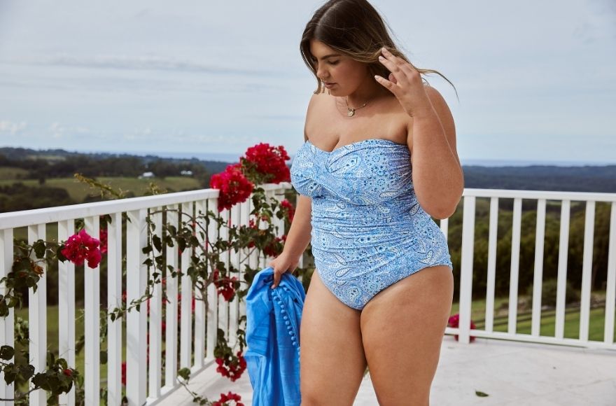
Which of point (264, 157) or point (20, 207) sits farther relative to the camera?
point (20, 207)

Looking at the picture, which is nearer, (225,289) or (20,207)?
(225,289)

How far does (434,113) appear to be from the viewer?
1376mm

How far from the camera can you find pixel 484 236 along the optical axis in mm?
12289

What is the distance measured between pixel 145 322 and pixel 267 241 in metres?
0.97

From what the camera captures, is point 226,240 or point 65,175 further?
point 65,175

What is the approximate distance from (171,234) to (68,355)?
2.62 ft

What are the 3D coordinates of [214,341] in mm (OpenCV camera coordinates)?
(-506, 749, 3398)

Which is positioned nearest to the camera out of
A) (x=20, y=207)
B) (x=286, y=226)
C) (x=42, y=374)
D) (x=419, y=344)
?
(x=419, y=344)

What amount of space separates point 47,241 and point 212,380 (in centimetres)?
169

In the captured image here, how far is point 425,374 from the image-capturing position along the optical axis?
62.6 inches

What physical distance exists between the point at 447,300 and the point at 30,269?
1.21 meters

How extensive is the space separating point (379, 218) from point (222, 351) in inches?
74.3

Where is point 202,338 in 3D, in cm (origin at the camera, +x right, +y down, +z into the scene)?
(-56, 72, 332)

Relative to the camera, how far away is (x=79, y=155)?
46.0ft

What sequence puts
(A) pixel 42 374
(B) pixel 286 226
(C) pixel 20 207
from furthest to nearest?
(C) pixel 20 207 > (B) pixel 286 226 > (A) pixel 42 374

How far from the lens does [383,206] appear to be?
1554mm

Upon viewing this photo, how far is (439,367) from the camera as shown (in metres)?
3.79

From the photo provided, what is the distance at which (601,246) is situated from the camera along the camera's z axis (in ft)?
38.8

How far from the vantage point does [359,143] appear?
1.55 meters

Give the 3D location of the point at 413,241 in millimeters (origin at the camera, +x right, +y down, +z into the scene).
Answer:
(262, 96, 1558)

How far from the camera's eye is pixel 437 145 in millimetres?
1385

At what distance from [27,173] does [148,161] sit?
2.33 meters
